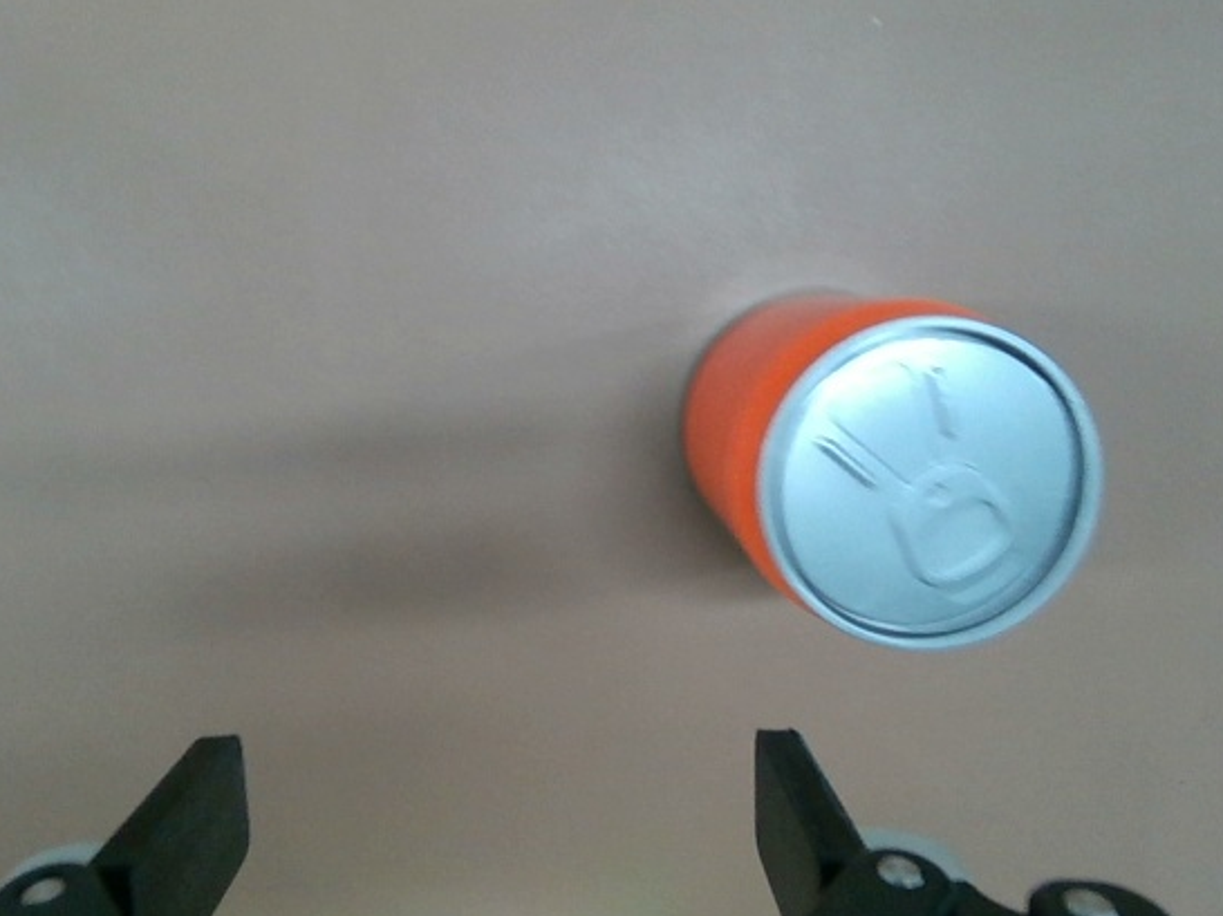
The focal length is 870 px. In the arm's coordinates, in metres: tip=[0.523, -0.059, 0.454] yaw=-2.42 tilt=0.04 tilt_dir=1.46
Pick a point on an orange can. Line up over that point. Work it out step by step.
Orange can: pixel (894, 453)
Going straight down, the gripper lands at: (556, 420)
Offset right in the picture ≈ 0.169 m
Offset up in the picture ≈ 0.009 m (measured parallel to the ground, though from here the point appears below the landing spot)
Picture right, in the arm's axes = (cos(yaw), sin(yaw)) = (cos(-2.42), sin(-2.42)) = (-0.751, -0.661)
Picture up, in the arm's axes = (-sin(yaw), cos(yaw)) = (0.661, -0.751)
Move = offset right × picture right + offset up × picture up = 0.169 × (-0.751, -0.661) + 0.009 × (0.661, -0.751) = (-0.121, -0.118) m
New position = tip + move = (0.523, -0.059) + (-0.121, -0.118) = (0.402, -0.177) m
Length of the move = √((-0.121)² + (-0.118)²) = 0.169 m
Lined up already (within 0.02 m)? 0.169 ≥ 0.02, so no
